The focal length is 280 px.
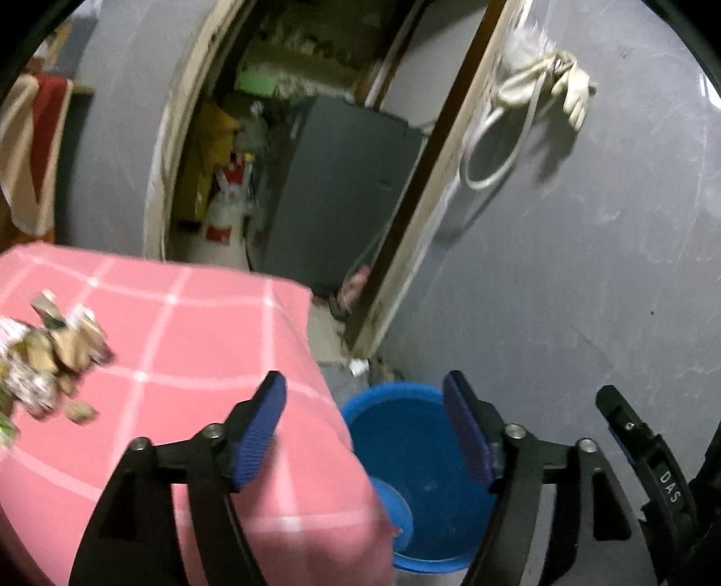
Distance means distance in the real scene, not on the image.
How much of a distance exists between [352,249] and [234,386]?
1.024m

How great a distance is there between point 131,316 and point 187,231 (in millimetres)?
1451

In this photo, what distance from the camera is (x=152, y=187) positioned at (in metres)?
0.434

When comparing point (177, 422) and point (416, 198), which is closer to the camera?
point (177, 422)

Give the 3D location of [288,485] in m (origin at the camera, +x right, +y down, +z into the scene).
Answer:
(-0.044, 0.108, 0.134)

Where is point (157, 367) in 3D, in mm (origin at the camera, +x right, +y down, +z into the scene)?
(-161, 50, 170)

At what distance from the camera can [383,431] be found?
41.2cm

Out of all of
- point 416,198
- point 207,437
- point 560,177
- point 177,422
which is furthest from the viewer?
point 416,198

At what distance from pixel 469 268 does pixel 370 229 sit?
20.21 inches

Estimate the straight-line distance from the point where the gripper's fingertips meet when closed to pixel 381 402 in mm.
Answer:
254

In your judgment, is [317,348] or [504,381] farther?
[317,348]

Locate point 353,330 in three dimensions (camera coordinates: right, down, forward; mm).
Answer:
(-32, 101, 1041)

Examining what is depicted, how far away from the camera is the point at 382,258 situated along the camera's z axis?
36.05 inches

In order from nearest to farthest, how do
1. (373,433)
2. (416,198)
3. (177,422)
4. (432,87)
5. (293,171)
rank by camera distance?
(177,422), (373,433), (416,198), (293,171), (432,87)

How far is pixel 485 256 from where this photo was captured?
28.46 inches

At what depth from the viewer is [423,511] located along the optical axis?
1.360 feet

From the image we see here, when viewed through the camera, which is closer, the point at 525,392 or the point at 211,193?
the point at 525,392

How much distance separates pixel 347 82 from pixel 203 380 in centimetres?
197.4

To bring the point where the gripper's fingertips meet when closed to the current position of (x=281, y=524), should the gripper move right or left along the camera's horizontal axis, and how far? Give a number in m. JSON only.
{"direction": "left", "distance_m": 0.045}

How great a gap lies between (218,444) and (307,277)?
44.03 inches

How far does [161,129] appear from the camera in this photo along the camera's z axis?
368 millimetres

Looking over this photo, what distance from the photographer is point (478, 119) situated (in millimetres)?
603

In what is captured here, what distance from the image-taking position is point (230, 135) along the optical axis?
1.118 m

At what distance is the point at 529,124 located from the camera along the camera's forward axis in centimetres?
50.2

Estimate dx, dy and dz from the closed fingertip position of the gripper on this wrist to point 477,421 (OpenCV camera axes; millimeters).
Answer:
(38, 3, -52)

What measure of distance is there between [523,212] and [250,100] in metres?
1.528

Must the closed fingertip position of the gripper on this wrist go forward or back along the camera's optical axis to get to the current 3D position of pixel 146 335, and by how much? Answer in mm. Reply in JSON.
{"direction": "forward", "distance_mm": 57}
